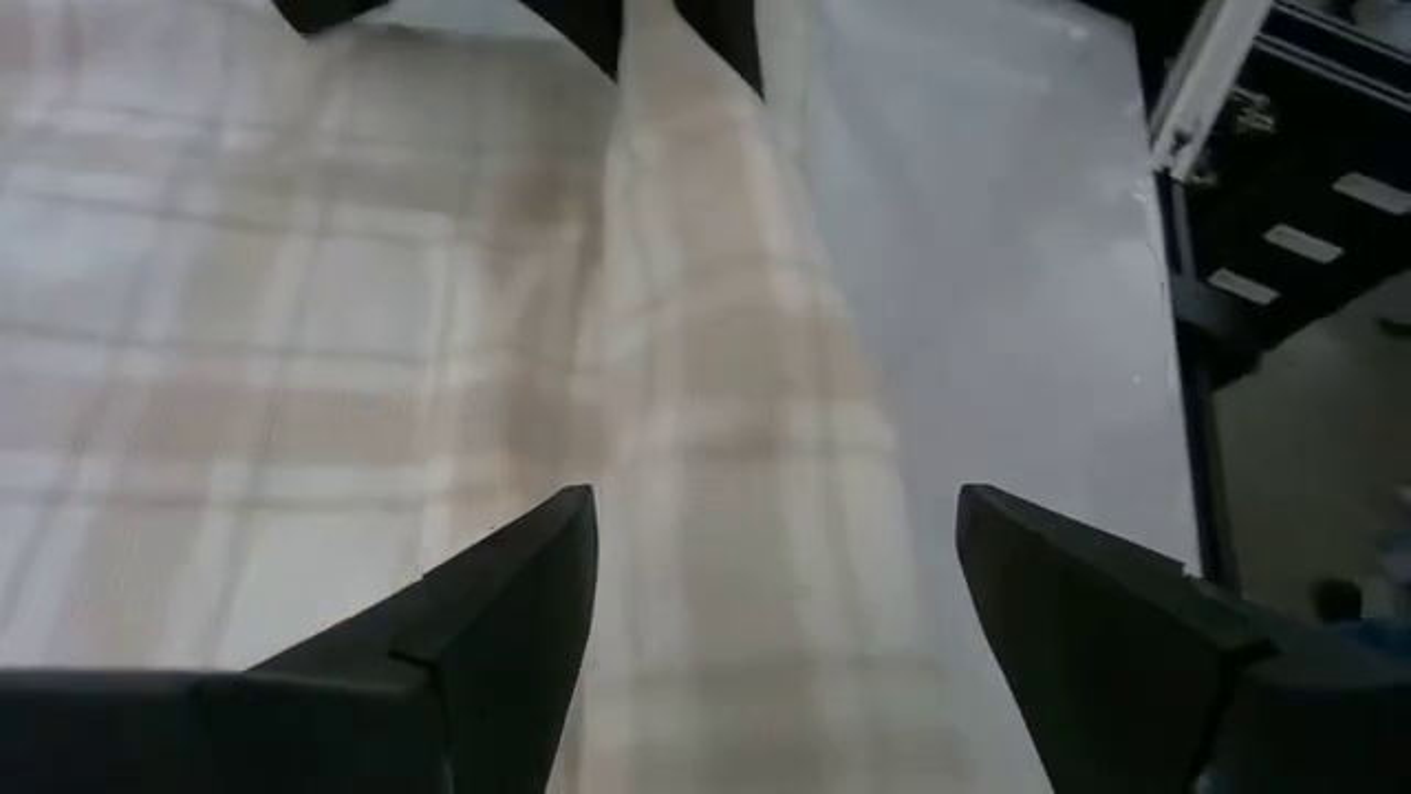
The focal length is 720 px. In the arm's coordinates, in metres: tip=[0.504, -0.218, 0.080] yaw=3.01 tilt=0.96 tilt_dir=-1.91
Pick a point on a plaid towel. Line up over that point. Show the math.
Plaid towel: at (331, 334)
Spot straight below the gripper: (673, 646)
Gap right in the picture ≈ -0.093 m
Gap up in the picture ≈ 0.072 m
Picture right, in the arm's axes = (cos(yaw), sin(yaw)) = (cos(3.01), sin(3.01)) = (-0.991, 0.131)
Picture up, in the arm's axes = (-sin(yaw), cos(yaw)) = (-0.131, -0.991)
Move = gap right × picture right + gap up × picture up = -0.093 × (-0.991, 0.131) + 0.072 × (-0.131, -0.991) = (0.083, -0.084) m
Goal = tip + move = (0.504, -0.218) + (0.083, -0.084) = (0.587, -0.302) m
Length of the move = √(0.083² + (-0.084)²) = 0.118 m
Already lined up (within 0.02 m)? 0.118 ≥ 0.02, so no
